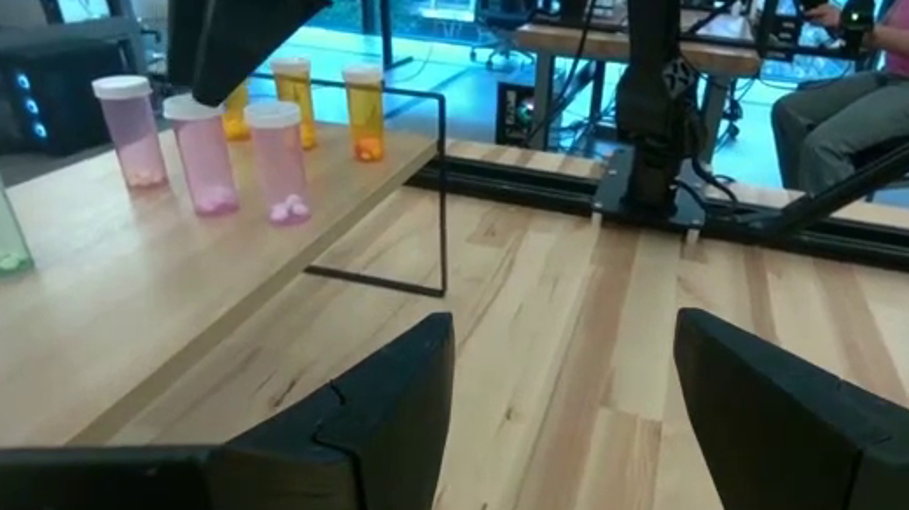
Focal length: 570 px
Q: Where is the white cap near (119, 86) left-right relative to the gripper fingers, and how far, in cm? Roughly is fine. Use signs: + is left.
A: 23
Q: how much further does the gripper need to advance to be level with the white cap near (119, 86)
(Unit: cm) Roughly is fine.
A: 22
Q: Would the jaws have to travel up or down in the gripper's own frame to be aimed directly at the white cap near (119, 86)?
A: up
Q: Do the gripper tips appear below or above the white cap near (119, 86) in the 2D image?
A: below
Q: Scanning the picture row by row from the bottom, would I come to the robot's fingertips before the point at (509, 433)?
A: no
